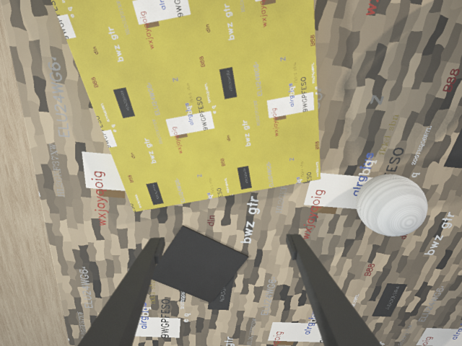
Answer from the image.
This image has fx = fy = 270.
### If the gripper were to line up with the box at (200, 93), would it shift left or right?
left

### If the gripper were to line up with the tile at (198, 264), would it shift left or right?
left

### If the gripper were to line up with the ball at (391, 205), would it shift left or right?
right

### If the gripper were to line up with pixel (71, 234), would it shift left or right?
left

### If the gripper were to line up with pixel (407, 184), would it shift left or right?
right

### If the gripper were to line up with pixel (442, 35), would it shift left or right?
right

